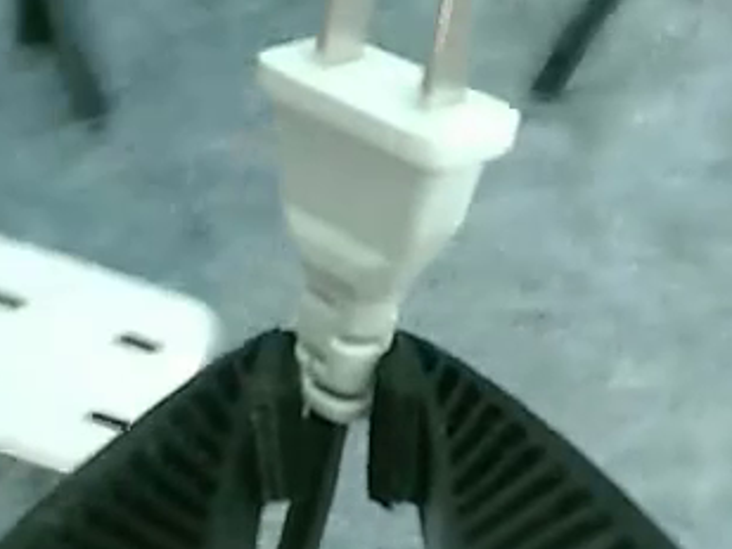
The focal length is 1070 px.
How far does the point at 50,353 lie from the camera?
6.40 inches

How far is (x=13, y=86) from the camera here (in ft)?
0.589

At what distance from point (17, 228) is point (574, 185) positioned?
0.093 metres

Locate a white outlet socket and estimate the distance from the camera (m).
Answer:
(20, 341), 0.162 m

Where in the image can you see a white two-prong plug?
[373, 154]

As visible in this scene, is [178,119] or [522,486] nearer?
[522,486]

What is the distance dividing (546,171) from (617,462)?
50 millimetres

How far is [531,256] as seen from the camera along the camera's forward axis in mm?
178

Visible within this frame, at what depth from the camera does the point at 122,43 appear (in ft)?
0.585

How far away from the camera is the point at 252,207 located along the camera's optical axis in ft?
0.590

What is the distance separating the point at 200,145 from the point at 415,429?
0.260 ft

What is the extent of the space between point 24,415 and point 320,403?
0.185 ft

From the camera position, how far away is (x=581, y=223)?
178mm

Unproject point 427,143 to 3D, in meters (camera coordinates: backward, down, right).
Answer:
(-0.098, -0.012, 0.006)

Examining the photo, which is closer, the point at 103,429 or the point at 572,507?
the point at 572,507

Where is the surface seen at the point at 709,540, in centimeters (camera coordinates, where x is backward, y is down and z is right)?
(-18.1, 4.4, 5.7)

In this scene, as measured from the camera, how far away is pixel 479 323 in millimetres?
180

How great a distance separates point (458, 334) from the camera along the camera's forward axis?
18.0 cm

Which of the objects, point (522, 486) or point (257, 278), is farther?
point (257, 278)
